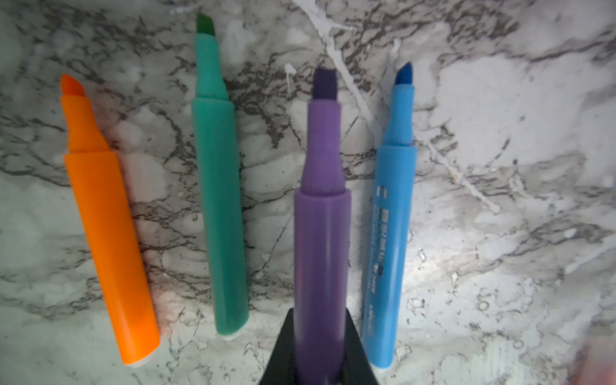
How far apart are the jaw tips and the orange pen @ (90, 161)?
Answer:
The Euclidean distance from the gripper fingertips to the orange pen @ (90, 161) is 109 millimetres.
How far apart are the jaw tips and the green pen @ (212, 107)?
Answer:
The Euclidean distance from the gripper fingertips to the green pen @ (212, 107) is 90 millimetres.
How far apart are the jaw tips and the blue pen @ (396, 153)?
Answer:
The Euclidean distance from the gripper fingertips to the blue pen @ (396, 153) is 73 millimetres.
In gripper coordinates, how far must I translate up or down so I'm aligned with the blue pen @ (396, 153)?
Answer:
The gripper's vertical error to the blue pen @ (396, 153), expressed in its own frame, is 66 millimetres up.
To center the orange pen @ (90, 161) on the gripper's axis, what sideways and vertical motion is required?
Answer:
Aligning the claw with the orange pen @ (90, 161) in the gripper's frame takes 88 millimetres to the left and 62 millimetres up.
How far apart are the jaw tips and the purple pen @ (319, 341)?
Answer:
The Euclidean distance from the gripper fingertips to the purple pen @ (319, 341) is 41 millimetres.
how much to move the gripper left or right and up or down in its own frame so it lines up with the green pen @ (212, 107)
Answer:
Aligning the claw with the green pen @ (212, 107) in the gripper's frame takes 37 millimetres to the left and 80 millimetres up.
